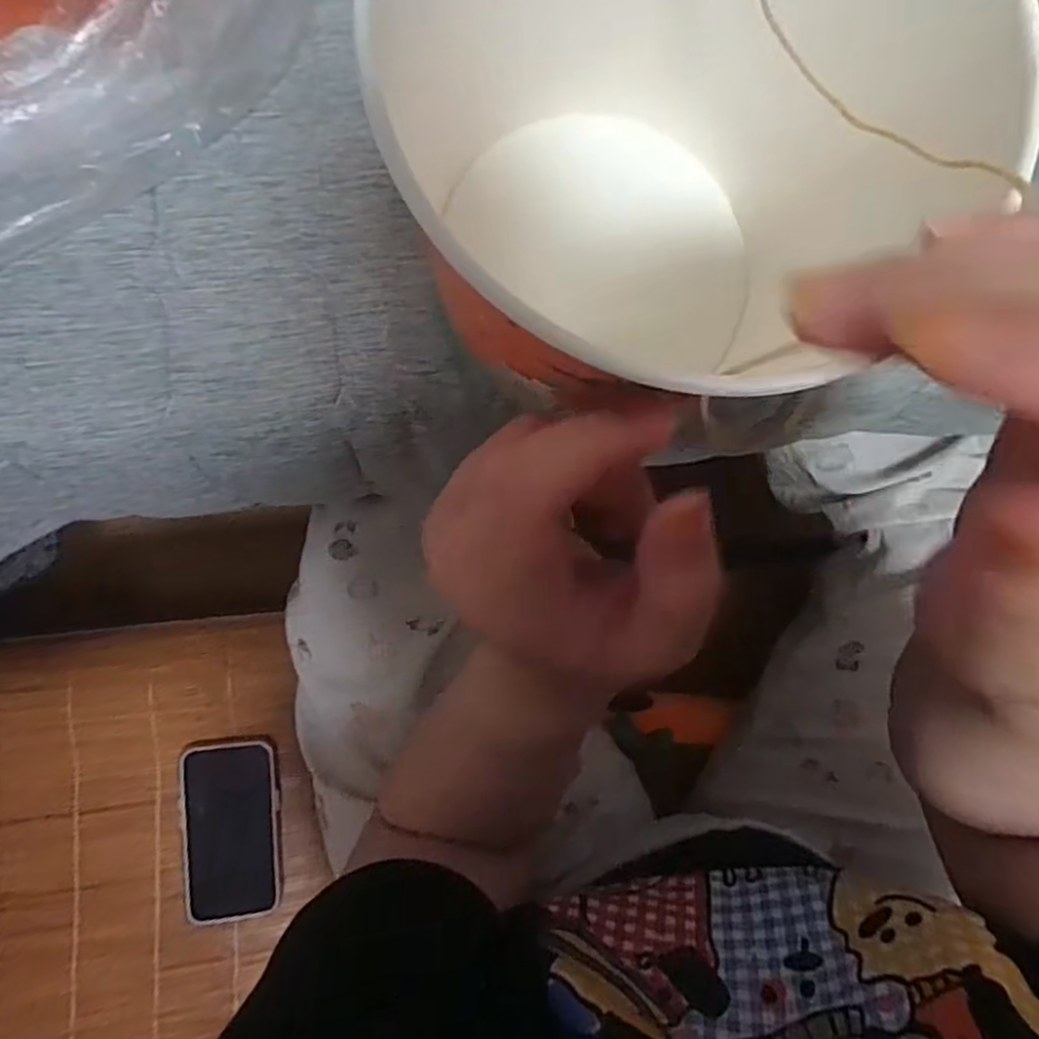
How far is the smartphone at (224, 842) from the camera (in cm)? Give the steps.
Edges: (227, 740), (236, 920)
Real span across the line of sight ≈ 15.4 cm
Apparent span = sqrt((236 - 227)^2 + (920 - 740)^2) = 180 px
Focal length ≈ 690 px
Depth = focal length * real span / apparent span = 690 * 15.4 / 180 = 59.0 cm
